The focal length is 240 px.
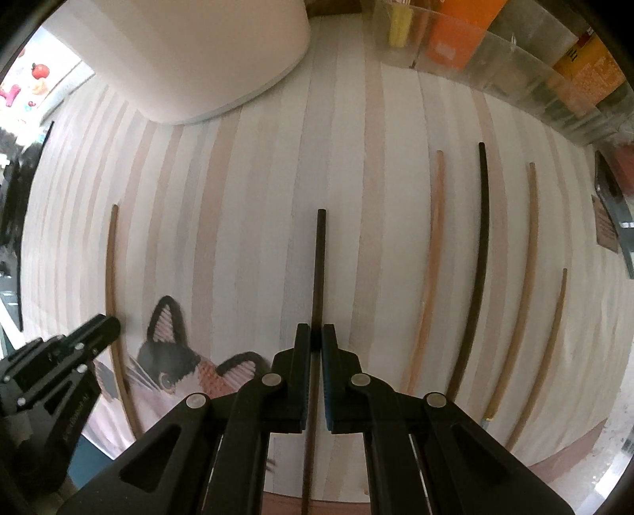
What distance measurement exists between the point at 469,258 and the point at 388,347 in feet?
0.23

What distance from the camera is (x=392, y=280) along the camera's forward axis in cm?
12.8

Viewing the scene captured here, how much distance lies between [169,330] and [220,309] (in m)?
0.04

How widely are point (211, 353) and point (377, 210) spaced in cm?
12.8

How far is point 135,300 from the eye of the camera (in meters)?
0.14

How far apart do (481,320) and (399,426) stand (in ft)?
0.34

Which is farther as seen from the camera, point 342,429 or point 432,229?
point 432,229

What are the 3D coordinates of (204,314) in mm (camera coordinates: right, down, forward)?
(-72, 27, 134)

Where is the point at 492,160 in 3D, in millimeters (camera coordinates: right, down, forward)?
(111, -73, 124)

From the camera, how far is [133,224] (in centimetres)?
13.8

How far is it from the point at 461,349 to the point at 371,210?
0.323 ft

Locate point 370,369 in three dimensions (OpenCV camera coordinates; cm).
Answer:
(2.5, 5.6, 12.8)

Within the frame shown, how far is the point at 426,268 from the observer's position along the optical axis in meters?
0.13

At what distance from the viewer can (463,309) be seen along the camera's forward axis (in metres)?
0.13

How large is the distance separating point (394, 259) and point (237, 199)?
0.10 m

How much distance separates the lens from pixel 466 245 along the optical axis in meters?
0.13

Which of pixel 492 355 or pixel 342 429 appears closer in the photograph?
pixel 342 429

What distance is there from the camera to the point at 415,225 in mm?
127

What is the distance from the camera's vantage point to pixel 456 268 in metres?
0.13

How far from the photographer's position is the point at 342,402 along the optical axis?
73 millimetres
